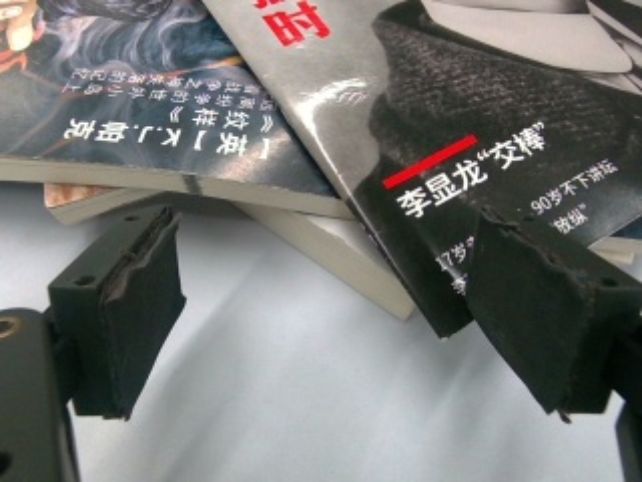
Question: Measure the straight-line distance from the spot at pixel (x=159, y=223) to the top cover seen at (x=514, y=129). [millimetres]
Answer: 91 millimetres.

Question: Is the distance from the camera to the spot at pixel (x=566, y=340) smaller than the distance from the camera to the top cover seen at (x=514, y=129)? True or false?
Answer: True.

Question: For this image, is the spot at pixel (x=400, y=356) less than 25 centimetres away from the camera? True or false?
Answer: True.

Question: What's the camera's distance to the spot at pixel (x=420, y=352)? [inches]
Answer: 4.7 inches.

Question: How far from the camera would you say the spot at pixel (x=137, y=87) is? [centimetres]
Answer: 12.6 centimetres.

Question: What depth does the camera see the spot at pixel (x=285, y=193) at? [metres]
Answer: 0.113 metres.

